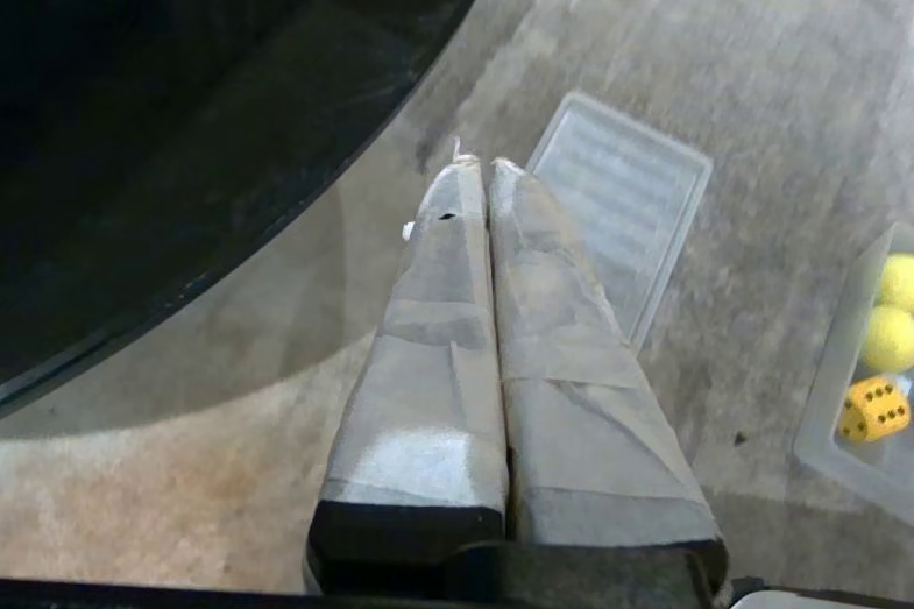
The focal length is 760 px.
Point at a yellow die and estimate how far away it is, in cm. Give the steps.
Location: (873, 417)
Edge pixels: (841, 420), (903, 397)
Size in the image = sqrt((903 - 841)^2 + (420 - 397)^2) = 66 px
Actual size: about 5.9 cm
Distance from the camera = focal length * actual size / size in the image = 760 * 5.9 / 66 = 67.9 cm
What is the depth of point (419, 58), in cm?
33.7
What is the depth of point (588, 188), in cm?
83.1
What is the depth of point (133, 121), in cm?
30.7
